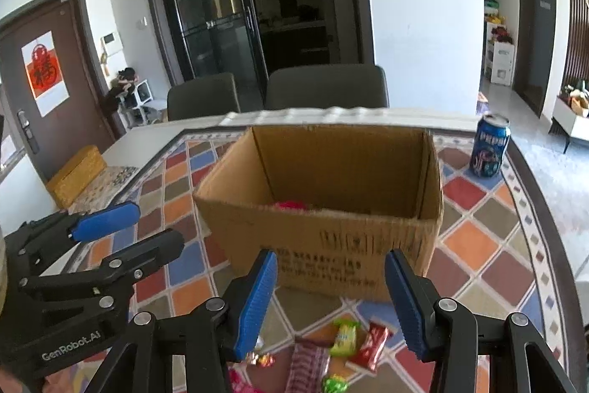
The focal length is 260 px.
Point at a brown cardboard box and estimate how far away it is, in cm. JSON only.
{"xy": [370, 184], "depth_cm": 34.8}
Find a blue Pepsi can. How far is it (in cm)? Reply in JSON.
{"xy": [493, 133], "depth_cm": 36.1}
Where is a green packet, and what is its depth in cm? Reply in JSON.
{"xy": [344, 346], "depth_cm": 23.7}
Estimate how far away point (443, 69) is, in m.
1.214
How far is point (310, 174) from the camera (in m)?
0.362
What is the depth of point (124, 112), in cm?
167.8
